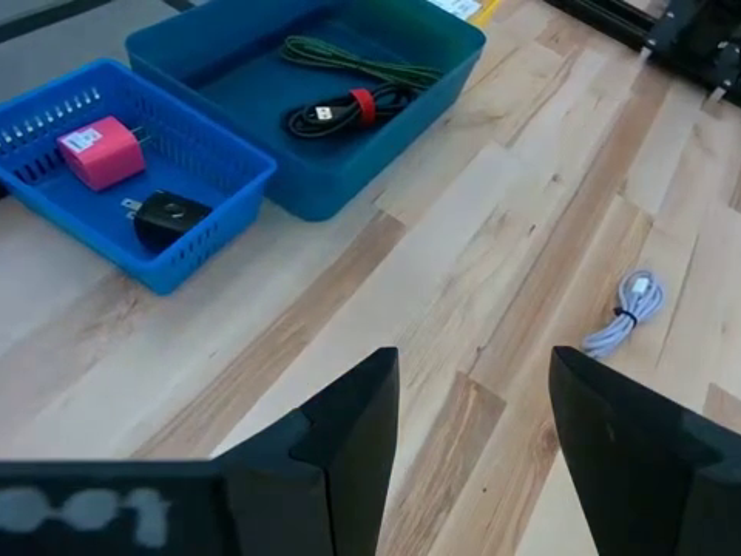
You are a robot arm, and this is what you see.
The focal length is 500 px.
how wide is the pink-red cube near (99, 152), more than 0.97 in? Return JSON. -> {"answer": true}
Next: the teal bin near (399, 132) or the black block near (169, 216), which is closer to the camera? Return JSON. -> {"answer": "black block"}
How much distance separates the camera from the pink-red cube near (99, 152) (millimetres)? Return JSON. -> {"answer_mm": 328}
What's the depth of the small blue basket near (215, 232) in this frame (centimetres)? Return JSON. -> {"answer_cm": 31.5}
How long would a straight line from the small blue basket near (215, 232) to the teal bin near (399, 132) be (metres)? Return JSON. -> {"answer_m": 0.160}
